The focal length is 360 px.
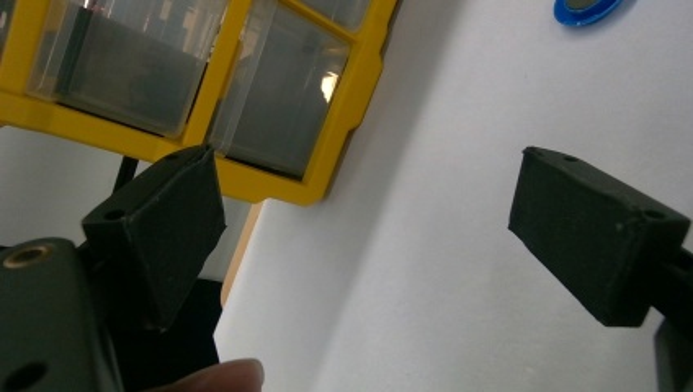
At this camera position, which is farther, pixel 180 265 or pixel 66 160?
pixel 66 160

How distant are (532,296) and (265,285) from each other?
0.269m

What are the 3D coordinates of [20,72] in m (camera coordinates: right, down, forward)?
(-0.176, -0.067, 0.190)

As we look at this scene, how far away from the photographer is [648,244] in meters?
0.064

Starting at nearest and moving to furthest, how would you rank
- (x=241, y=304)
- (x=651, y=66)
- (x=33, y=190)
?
(x=651, y=66)
(x=241, y=304)
(x=33, y=190)

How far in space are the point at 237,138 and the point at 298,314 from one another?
5.80 inches

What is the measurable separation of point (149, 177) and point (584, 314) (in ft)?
0.478

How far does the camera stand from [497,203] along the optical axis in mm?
167

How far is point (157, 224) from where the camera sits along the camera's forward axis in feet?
0.234

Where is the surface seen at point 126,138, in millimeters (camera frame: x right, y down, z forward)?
(-136, -36, 218)

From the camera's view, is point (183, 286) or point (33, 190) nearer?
point (183, 286)

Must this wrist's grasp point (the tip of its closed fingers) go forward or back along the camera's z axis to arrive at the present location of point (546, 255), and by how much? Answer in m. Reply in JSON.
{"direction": "back", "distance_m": 0.020}

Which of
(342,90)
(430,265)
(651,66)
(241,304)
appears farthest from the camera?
(241,304)

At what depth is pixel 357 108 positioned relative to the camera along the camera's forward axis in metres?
0.281

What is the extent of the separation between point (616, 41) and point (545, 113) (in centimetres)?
3.6

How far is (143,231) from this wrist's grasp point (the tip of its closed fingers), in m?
0.061

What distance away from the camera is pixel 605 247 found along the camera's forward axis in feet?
0.229

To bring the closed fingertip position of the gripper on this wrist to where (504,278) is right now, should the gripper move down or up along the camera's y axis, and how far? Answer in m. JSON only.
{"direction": "down", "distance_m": 0.041}

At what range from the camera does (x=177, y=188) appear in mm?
79

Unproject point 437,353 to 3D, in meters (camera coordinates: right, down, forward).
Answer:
(0.044, 0.076, 0.171)

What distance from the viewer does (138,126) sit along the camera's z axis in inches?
8.90

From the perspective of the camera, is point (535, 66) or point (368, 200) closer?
point (535, 66)

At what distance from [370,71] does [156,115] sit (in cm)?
15.7

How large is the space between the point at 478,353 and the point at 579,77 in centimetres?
12.7

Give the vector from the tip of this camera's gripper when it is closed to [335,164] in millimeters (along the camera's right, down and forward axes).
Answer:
(-14, -23, 197)

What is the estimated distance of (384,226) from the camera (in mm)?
229

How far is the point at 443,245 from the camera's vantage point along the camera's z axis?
0.185 m
